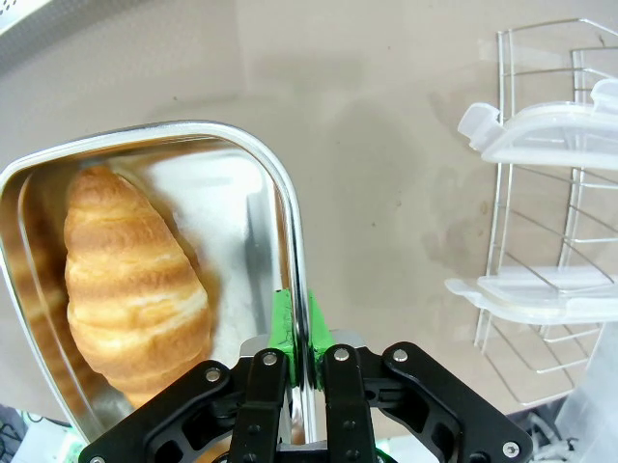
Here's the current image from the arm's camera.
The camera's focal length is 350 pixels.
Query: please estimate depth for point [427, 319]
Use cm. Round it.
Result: 30
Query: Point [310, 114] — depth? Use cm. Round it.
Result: 25
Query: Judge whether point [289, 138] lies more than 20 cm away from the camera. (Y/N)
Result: Y
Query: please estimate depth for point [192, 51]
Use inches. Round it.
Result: 9
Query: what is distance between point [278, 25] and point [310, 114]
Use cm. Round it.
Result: 7
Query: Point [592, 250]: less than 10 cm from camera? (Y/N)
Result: N
